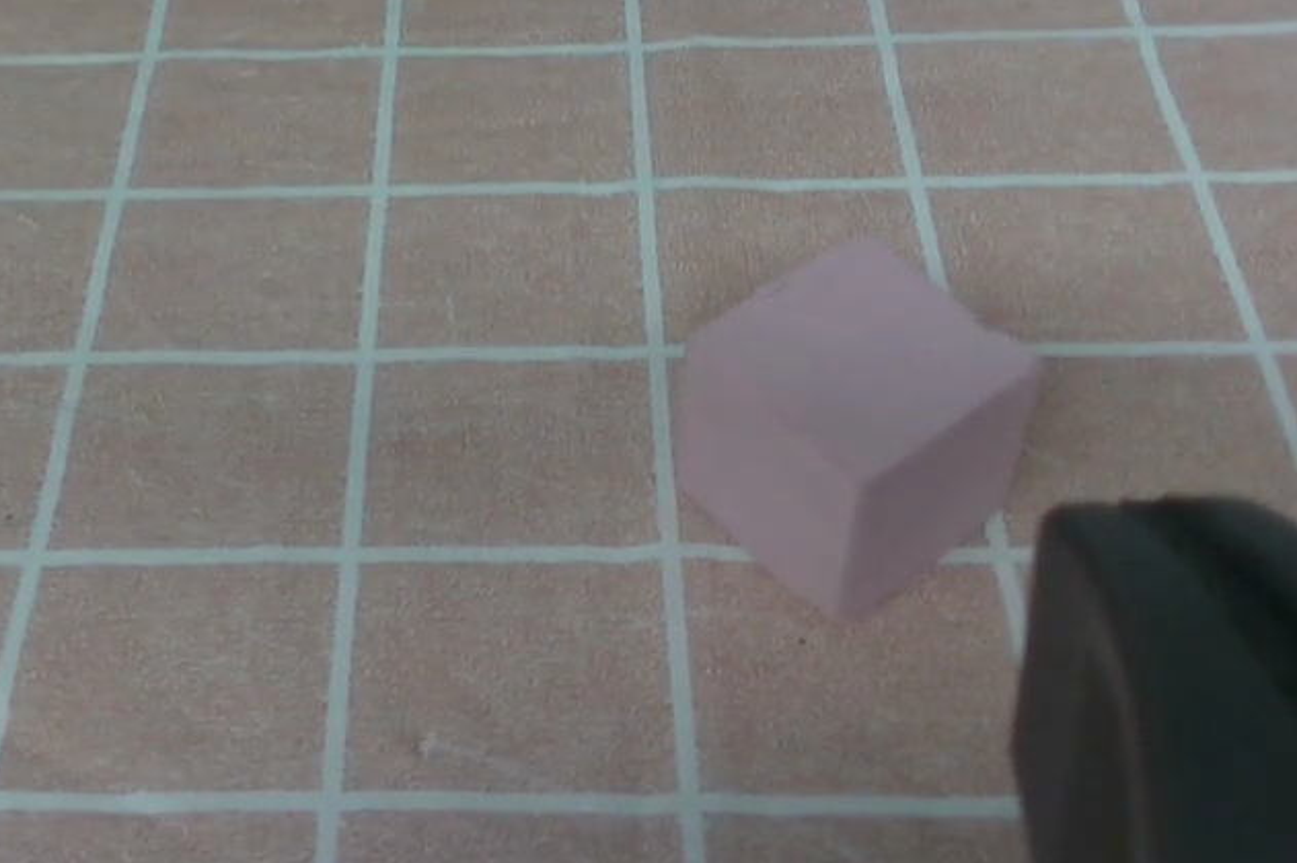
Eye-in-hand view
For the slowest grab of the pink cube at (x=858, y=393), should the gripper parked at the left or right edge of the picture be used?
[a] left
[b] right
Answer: a
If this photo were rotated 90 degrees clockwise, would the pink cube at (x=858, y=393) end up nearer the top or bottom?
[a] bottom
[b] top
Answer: a
